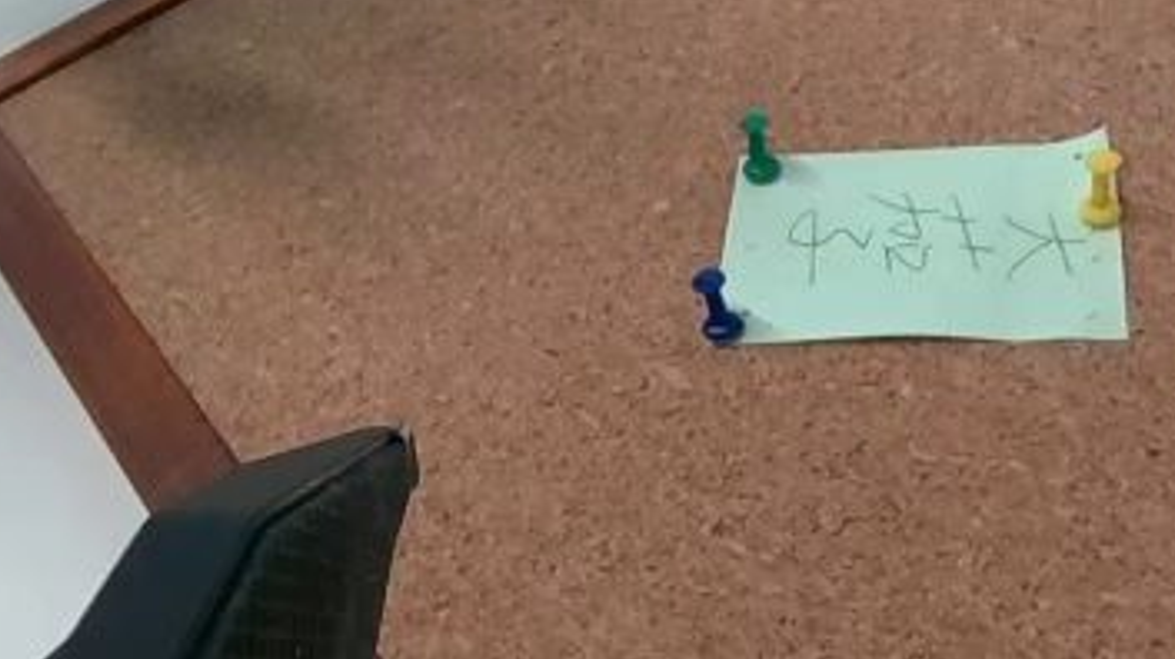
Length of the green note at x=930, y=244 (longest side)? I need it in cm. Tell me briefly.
Measured end to end, the green note at x=930, y=244 is approximately 7.5 centimetres.
